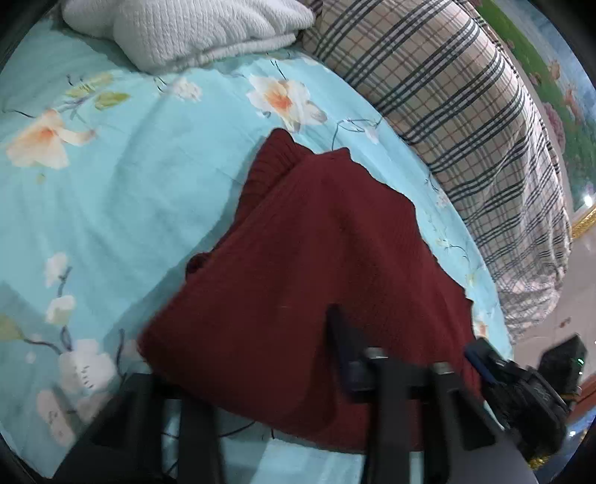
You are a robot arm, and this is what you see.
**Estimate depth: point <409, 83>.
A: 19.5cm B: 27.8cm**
B

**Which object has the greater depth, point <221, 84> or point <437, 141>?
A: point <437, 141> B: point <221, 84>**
A

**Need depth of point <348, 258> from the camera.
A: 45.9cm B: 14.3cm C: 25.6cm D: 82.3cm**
B

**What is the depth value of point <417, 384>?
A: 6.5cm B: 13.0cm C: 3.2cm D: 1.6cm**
A

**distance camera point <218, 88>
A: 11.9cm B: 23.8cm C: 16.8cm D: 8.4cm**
C

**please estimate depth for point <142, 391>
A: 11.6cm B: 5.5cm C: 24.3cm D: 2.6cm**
B

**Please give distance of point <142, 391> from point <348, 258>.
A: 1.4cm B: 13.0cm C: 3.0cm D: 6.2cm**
B

